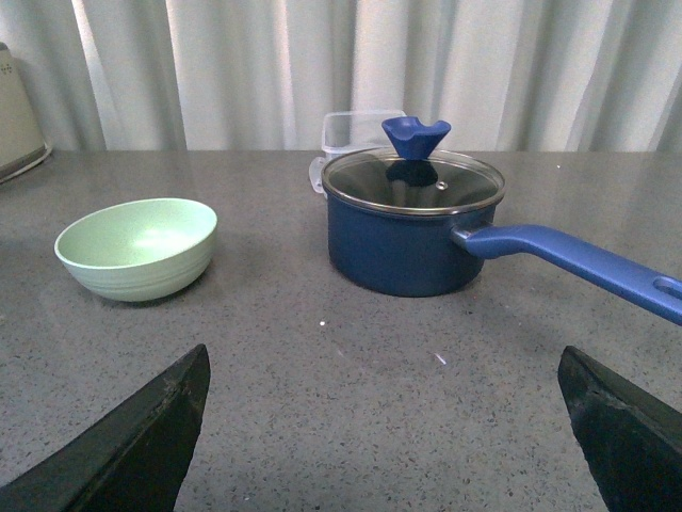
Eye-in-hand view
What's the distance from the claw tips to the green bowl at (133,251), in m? about 0.396 m
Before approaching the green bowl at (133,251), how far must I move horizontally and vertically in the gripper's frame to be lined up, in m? left 0.220 m, down 0.136 m
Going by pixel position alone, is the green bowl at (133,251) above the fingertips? yes
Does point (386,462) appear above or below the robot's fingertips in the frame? below
